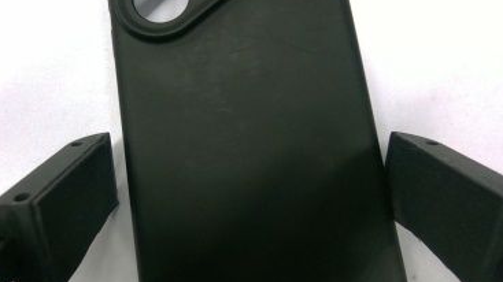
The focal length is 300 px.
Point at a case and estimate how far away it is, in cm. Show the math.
Location: (248, 62)
Edges: (123, 137), (370, 110)
Size in the image = sqrt((370 - 123)**2 + (137 - 110)**2) = 248 px
Physical size ~ 7.7 cm
Depth = focal length * physical size / size in the image = 300 * 7.7 / 248 = 9.3 cm
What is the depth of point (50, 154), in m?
0.101
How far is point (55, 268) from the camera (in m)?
0.060
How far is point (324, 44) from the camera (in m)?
0.093
